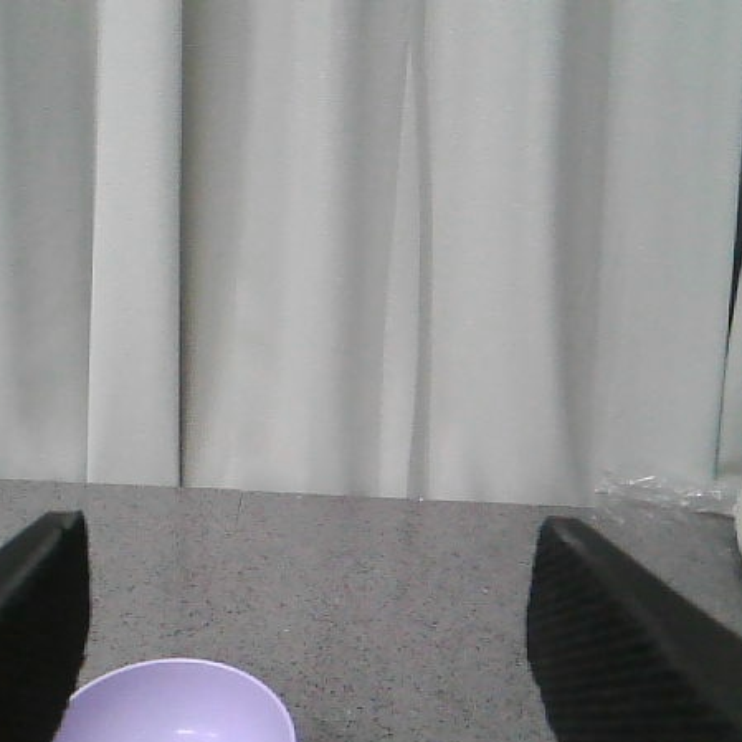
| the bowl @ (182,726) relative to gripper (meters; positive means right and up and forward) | -0.076, -0.302, +0.277 |
